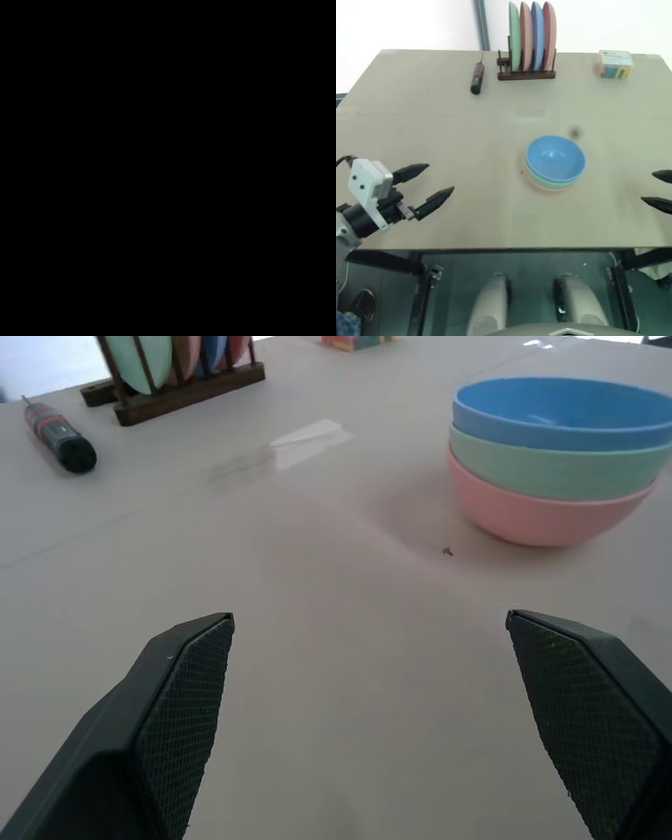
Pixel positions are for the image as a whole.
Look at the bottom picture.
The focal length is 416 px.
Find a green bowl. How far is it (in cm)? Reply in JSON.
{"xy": [553, 467], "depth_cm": 22.1}
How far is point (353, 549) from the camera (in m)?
0.293
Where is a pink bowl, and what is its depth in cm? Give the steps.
Pixel: (531, 517)
Edges: (454, 487), (623, 519)
Apparent size = √((623 - 454)² + (519 - 487)²) = 172 px
Physical size ≈ 10.0 cm
Depth = focal length · physical size / apparent size = 416 · 10.0 / 172 = 24.2 cm
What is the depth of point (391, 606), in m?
0.251
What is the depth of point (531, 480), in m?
0.231
